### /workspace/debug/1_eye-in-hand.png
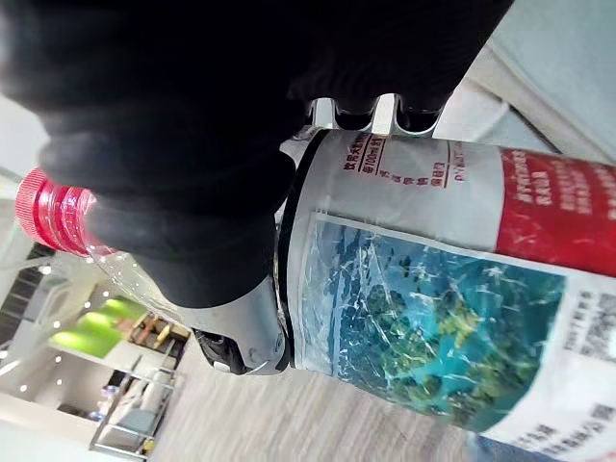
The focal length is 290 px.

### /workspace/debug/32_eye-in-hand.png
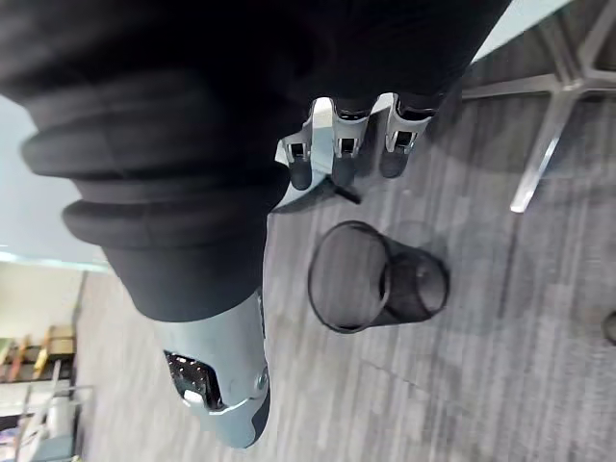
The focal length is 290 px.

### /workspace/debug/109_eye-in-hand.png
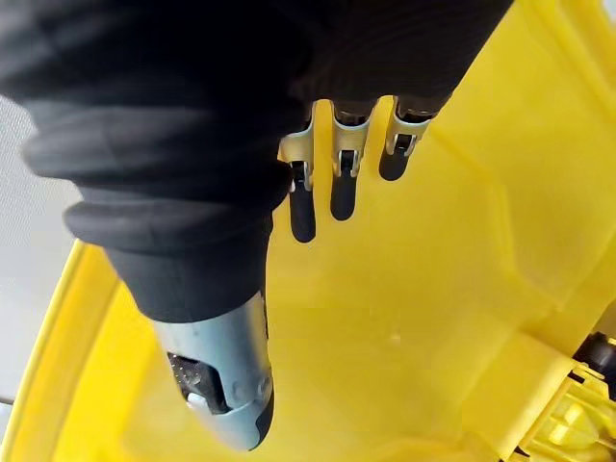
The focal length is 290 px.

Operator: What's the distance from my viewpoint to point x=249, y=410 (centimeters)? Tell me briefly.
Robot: 7.7 centimetres, roughly.
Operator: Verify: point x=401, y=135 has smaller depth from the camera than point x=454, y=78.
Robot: no
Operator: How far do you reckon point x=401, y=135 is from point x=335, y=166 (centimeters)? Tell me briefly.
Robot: ~3.7 centimetres
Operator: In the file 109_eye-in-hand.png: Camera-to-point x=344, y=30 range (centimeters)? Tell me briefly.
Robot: Approximately 5.1 centimetres.
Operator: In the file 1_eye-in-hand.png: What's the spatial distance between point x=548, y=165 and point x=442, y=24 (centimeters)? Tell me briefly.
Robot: Looks like 5.7 centimetres.
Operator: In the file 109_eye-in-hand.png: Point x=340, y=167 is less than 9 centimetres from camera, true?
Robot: no
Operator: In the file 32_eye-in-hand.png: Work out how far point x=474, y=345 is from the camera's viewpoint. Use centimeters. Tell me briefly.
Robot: Looks like 64.5 centimetres.
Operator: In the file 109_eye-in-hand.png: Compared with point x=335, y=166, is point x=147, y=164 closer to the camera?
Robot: yes
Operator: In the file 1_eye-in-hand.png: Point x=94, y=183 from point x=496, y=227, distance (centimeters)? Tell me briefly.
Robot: About 9.0 centimetres, straight-line.
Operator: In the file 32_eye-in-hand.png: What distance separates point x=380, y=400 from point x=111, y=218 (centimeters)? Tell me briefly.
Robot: About 89.4 centimetres apart.
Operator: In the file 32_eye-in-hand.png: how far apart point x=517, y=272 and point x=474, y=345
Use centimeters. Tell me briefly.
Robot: It comes to 18.2 centimetres.
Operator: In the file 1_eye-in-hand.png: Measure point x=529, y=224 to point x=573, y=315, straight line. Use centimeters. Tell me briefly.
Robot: I'd say 2.4 centimetres.
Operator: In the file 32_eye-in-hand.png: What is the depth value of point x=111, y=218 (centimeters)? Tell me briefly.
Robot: 5.2 centimetres.
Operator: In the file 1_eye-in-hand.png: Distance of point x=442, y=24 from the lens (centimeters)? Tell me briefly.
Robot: I'd say 5.4 centimetres.
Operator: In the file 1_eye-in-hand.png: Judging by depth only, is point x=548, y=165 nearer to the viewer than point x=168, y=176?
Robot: no
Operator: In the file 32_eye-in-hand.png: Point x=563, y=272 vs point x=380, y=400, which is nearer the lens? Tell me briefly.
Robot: Point x=563, y=272 is in front.
